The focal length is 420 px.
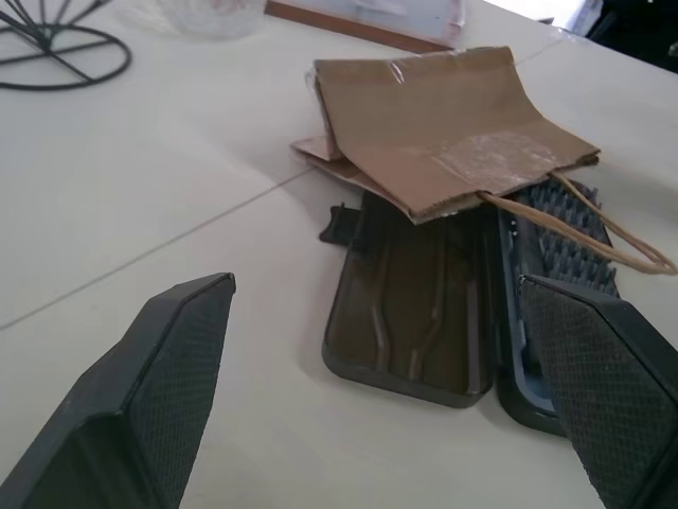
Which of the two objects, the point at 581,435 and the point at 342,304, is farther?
the point at 342,304

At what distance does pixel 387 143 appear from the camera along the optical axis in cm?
26.9

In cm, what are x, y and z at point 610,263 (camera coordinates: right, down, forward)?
(17.8, 0.5, 27.2)

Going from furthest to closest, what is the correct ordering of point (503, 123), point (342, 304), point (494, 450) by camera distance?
point (503, 123) > point (342, 304) > point (494, 450)

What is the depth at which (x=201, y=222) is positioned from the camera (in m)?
0.247

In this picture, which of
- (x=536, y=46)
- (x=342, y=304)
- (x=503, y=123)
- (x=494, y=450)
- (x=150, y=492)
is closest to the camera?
(x=150, y=492)

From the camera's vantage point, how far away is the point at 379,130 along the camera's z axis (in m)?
0.269

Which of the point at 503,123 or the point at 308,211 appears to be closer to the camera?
the point at 308,211

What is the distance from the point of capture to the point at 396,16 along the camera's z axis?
1.767 ft

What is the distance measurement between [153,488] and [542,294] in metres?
0.083

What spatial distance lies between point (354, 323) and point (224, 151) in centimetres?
16.9

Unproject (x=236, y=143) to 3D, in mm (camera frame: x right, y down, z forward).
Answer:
(-75, -83, 308)

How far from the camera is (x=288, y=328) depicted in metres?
0.205

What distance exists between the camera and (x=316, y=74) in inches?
9.85

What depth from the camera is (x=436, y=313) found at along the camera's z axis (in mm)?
220

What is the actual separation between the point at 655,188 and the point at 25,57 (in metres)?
0.552

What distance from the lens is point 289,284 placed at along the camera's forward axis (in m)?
0.224

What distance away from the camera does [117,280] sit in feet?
0.687

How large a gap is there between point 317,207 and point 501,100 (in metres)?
0.181

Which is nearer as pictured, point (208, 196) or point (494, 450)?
point (494, 450)

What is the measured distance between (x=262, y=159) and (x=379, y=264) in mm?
123

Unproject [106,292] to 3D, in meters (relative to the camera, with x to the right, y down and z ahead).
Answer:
(-0.114, 0.018, 0.204)
